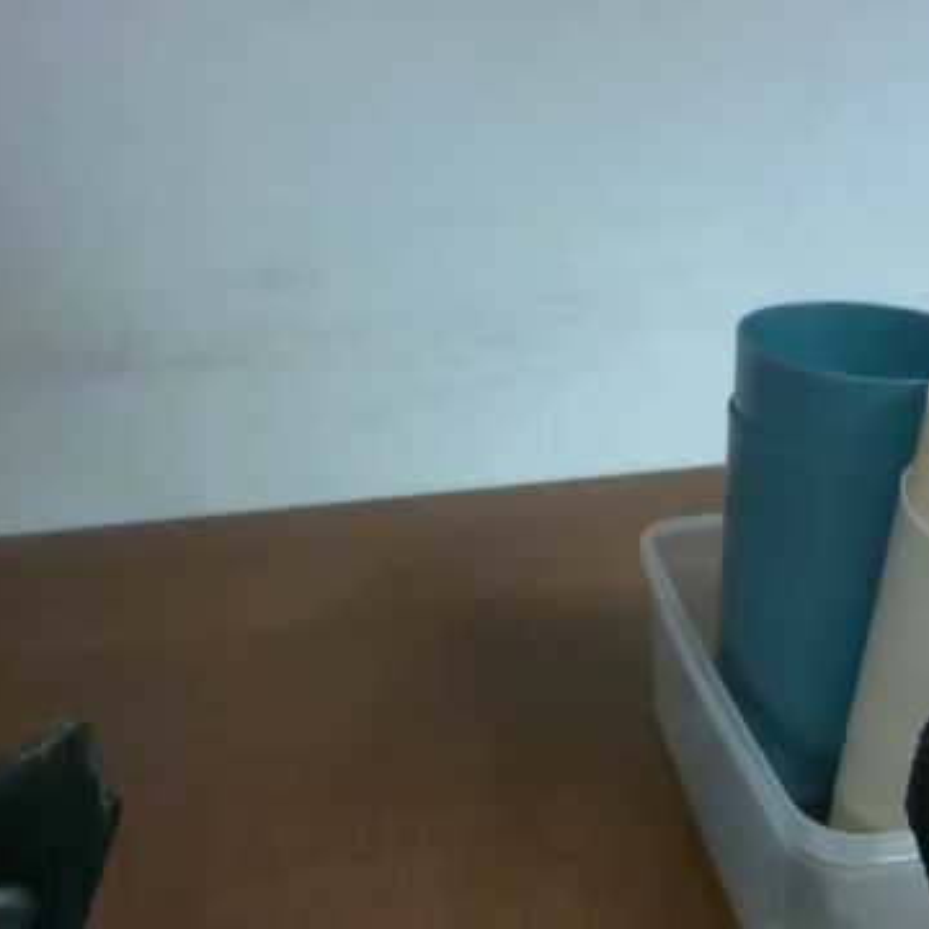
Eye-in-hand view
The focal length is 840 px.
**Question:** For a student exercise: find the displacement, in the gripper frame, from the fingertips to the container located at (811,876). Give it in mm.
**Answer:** 86 right, 140 down, 93 forward

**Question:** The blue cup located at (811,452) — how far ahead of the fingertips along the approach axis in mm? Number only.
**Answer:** 185

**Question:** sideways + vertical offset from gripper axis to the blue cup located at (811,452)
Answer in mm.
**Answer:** 99 right, 48 down

